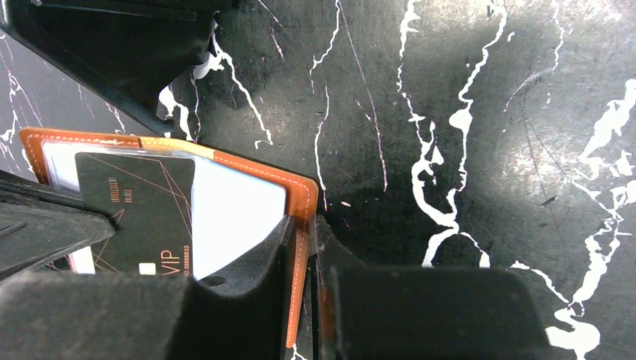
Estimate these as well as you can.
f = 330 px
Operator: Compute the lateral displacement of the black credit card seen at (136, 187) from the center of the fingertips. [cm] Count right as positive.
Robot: -8.8
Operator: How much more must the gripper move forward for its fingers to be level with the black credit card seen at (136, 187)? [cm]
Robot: 2.6
